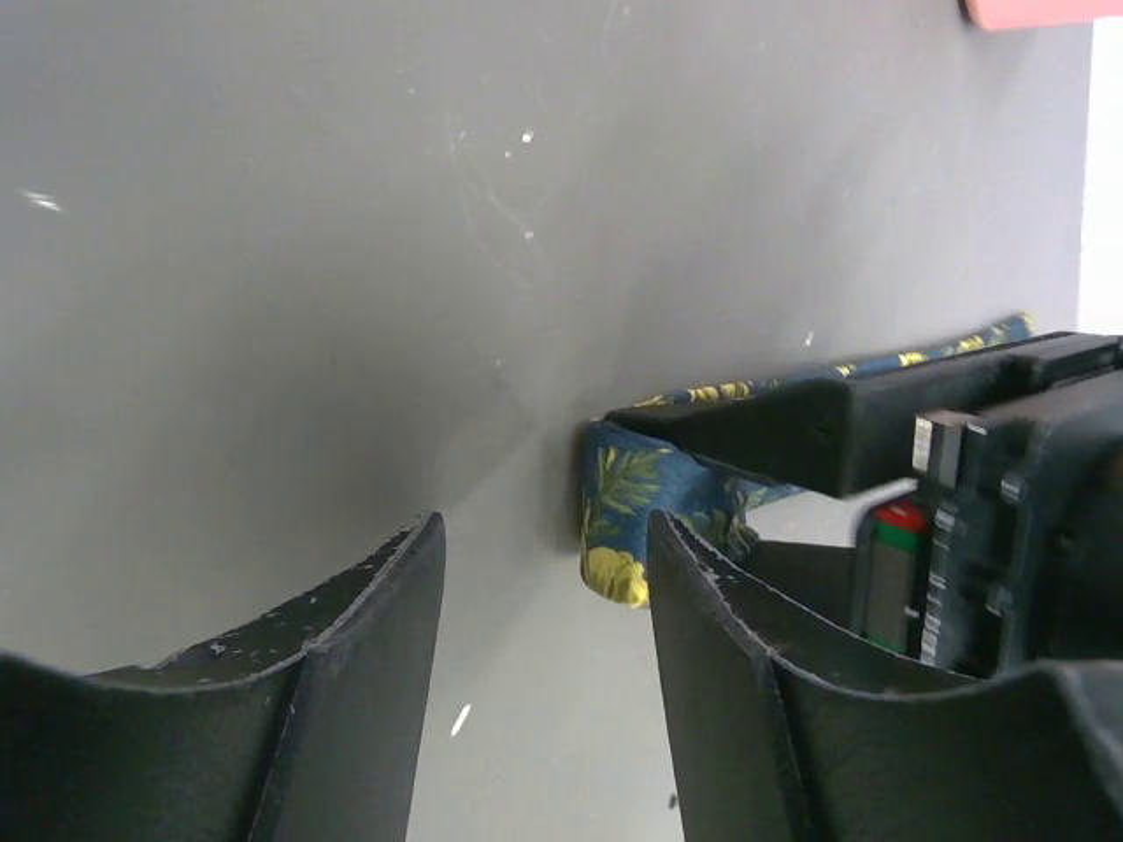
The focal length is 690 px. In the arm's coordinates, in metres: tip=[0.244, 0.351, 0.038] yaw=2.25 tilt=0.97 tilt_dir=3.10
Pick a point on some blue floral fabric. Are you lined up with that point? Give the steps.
Blue floral fabric: at (634, 474)
Where the gripper would land if it went straight down: (478, 496)
Gap right in the image ≈ 0.026 m
Gap up in the image ≈ 0.006 m
Image right, in the arm's axes = (cos(yaw), sin(yaw)) = (cos(2.25), sin(2.25)) = (-0.628, 0.778)
Image up, in the arm's axes = (-sin(yaw), cos(yaw)) = (-0.778, -0.628)
Move = gap right × image right + gap up × image up = 0.026 × (-0.628, 0.778) + 0.006 × (-0.778, -0.628) = (-0.021, 0.016) m
Goal = tip + move = (0.244, 0.351) + (-0.021, 0.016) = (0.223, 0.367) m
Length of the move = √((-0.021)² + 0.016²) = 0.026 m
Lined up (within 0.02 m)? 0.026 ≥ 0.02, so no
